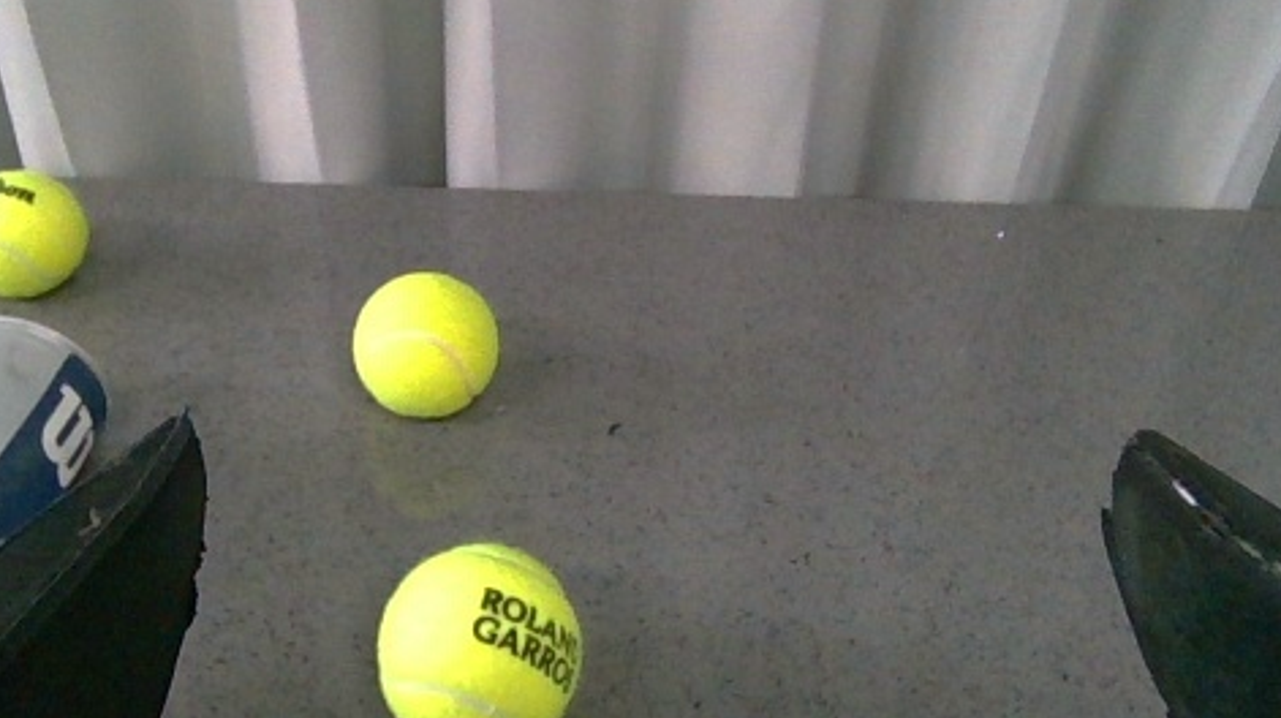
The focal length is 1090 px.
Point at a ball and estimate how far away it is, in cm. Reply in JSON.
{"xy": [480, 626], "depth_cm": 33.7}
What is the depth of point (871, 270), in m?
0.641
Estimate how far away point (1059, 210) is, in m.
0.709
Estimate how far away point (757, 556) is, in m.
0.447
